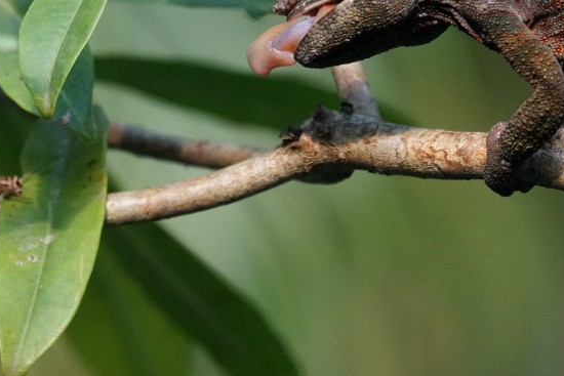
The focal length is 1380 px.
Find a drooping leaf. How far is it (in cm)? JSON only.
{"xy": [222, 89], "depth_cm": 38.2}
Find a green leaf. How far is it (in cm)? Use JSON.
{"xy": [47, 243], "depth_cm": 27.9}
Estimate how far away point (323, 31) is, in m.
0.293
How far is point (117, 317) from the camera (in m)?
0.395
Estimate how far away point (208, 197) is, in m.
0.282
